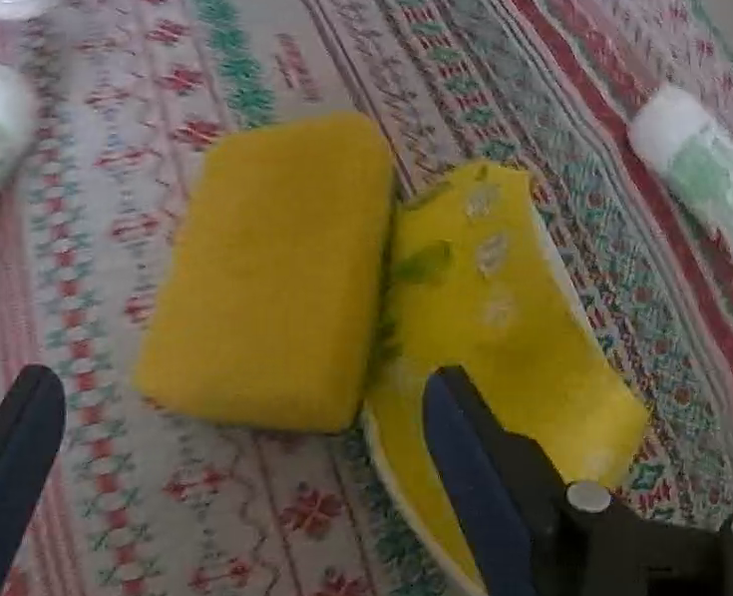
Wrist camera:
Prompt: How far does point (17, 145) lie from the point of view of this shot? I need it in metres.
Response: It's roughly 0.188 m from the lens.

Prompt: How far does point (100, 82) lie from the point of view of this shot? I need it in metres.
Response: It's roughly 0.225 m from the lens.

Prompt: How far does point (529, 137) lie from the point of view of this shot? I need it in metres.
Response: It's roughly 0.263 m from the lens.

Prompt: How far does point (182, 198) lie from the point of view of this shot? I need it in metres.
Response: It's roughly 0.208 m from the lens.

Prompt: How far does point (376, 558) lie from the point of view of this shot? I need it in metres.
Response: It's roughly 0.181 m from the lens.

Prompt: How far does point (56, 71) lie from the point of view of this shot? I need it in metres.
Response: It's roughly 0.222 m from the lens.

